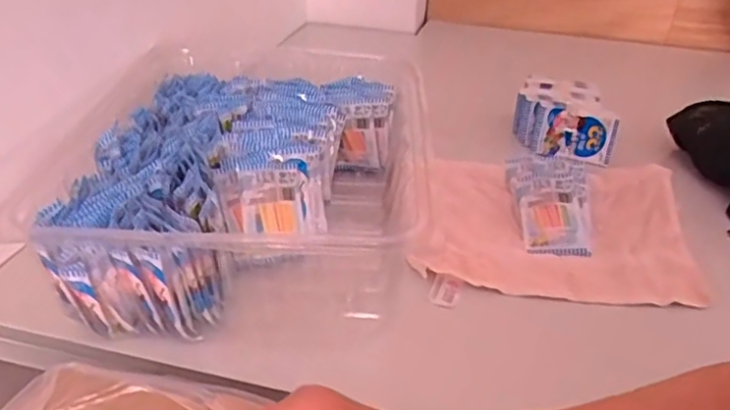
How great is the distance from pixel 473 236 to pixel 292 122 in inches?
9.61

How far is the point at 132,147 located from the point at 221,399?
0.933 feet

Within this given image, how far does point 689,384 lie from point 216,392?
32.5 centimetres

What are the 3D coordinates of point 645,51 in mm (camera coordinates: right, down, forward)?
(629, -345, 1409)

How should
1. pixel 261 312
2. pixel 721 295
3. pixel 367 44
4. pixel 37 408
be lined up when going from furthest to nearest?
pixel 367 44 → pixel 721 295 → pixel 261 312 → pixel 37 408

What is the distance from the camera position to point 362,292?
1.951 ft

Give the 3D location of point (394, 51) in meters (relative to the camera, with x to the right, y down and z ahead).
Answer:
(0.064, -0.334, 1.362)

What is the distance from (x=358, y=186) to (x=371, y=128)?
7.4 centimetres

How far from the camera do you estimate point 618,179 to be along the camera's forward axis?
0.75 m

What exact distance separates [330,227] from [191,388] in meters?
0.27

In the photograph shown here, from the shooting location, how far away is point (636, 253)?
0.67m

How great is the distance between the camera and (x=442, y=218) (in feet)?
2.27

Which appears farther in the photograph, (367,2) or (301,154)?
(367,2)

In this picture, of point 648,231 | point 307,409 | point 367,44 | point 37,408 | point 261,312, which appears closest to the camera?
point 307,409

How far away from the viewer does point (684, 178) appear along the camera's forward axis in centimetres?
82.7

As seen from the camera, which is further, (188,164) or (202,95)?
(202,95)

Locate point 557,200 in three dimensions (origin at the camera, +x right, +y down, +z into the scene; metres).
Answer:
(0.218, -0.005, 0.708)

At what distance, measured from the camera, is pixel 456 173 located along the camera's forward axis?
0.74 meters

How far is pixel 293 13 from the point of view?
5.104 feet

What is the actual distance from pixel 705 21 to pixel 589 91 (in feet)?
2.17

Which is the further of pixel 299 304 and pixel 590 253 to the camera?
pixel 590 253

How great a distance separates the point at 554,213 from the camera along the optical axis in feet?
2.29

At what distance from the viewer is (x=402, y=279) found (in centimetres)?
61.0
